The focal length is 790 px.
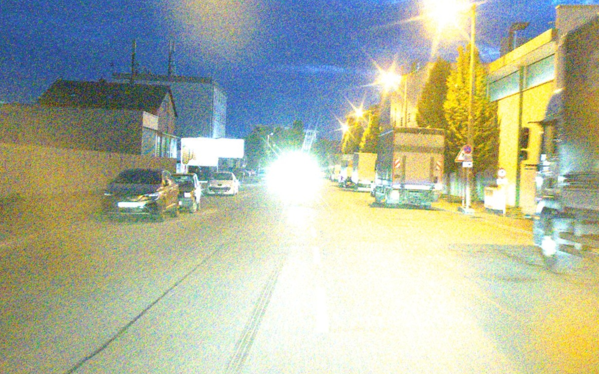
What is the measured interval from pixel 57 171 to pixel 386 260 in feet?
78.8

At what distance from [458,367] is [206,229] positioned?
1520 cm

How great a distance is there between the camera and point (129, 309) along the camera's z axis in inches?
365

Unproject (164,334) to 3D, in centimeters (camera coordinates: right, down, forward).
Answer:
(-131, 138, 787)

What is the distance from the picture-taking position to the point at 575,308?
922 centimetres

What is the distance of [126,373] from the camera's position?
20.7ft

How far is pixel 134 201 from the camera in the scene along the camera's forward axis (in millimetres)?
23483

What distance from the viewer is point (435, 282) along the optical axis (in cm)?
1148

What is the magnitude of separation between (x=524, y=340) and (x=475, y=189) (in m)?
37.7

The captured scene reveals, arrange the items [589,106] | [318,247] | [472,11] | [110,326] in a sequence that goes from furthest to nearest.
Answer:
1. [472,11]
2. [318,247]
3. [589,106]
4. [110,326]

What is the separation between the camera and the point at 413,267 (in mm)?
13239

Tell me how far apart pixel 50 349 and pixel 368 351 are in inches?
111

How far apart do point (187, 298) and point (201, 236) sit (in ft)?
29.8

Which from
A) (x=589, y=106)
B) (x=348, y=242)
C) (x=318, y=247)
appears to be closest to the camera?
(x=589, y=106)

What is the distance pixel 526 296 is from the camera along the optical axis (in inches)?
396

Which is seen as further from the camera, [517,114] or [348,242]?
[517,114]

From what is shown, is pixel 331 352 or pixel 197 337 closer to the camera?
pixel 331 352

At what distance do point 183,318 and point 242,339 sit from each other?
4.12 feet

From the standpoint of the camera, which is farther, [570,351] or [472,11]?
[472,11]

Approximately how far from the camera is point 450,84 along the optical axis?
4427 centimetres

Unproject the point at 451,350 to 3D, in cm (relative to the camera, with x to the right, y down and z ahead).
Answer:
(135, 140, 695)

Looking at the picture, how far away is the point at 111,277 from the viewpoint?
39.4ft

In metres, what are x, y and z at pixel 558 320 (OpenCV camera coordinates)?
(2.85, 1.40, 8.47)
